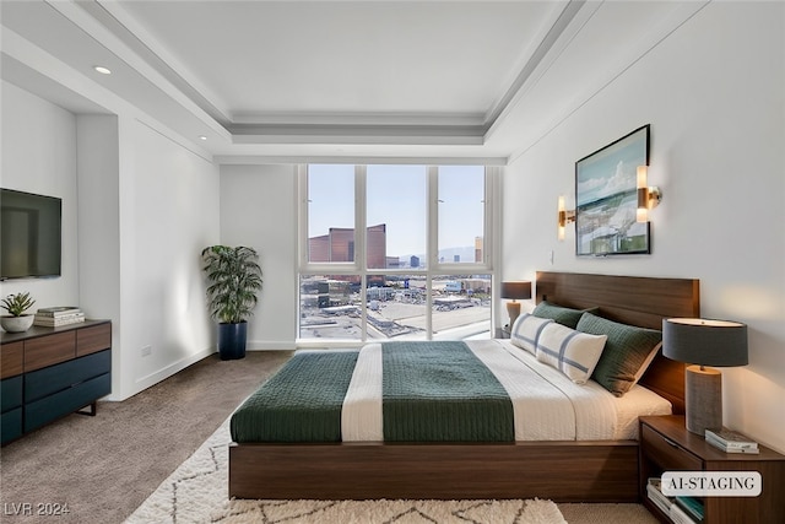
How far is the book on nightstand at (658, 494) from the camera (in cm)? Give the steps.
Edge pixels: (648, 478), (669, 515)
Actual span ≈ 20.5 cm
Span in pixels = √((669 − 648)² + (515 − 478)²) = 43 px
Focal length ≈ 370 px
Depth = focal length × actual span ÷ span in pixels = 370 × 20.5 ÷ 43 = 176.4 cm
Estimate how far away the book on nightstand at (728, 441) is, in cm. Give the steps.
Edge pixels: (704, 434), (759, 449)
Actual span ≈ 24.1 cm
Span in pixels = √((759 − 704)² + (449 − 434)²) = 57 px
Depth = focal length × actual span ÷ span in pixels = 370 × 24.1 ÷ 57 = 156.4 cm
